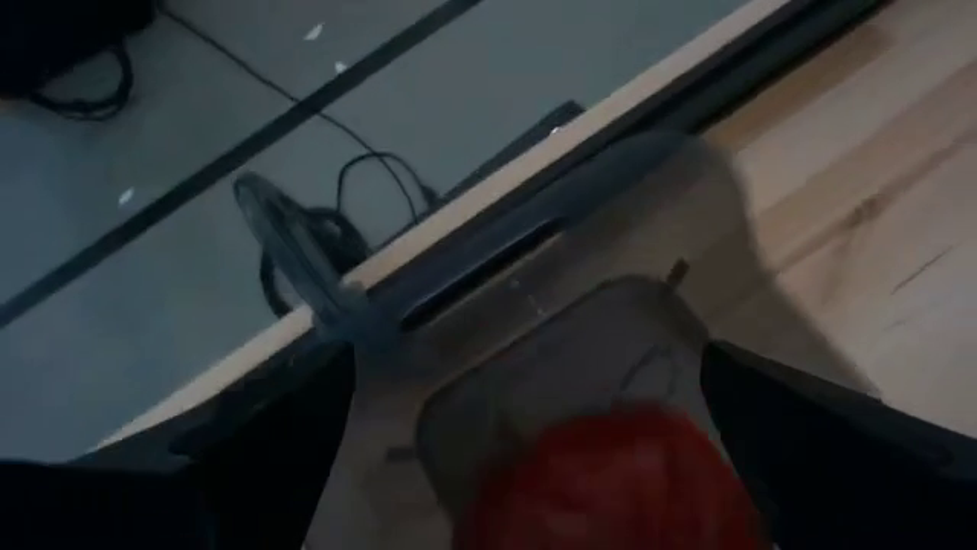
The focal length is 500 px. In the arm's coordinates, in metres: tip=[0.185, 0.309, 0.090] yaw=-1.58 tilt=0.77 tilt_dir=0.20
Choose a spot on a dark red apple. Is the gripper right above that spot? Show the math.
Dark red apple: at (612, 482)
Going straight down, the gripper lands at: (564, 416)
Offset right in the picture: about 0.015 m
Offset up in the picture: about -0.024 m
Picture right, in the arm's axes = (cos(yaw), sin(yaw)) = (cos(-1.58), sin(-1.58)) = (-0.009, -1.000)
Picture up, in the arm's axes = (-sin(yaw), cos(yaw)) = (1.000, -0.009)
Move = offset right * picture right + offset up * picture up = 0.015 * (-0.009, -1.000) + (-0.024) * (1.000, -0.009) = (-0.024, -0.015) m
Target = tip + move = (0.185, 0.309) + (-0.024, -0.015) = (0.161, 0.294) m
Distance to move = sqrt((-0.024)^2 + (-0.015)^2) = 0.028 m
Lined up (within 0.02 m)? 0.028 >= 0.02, so no
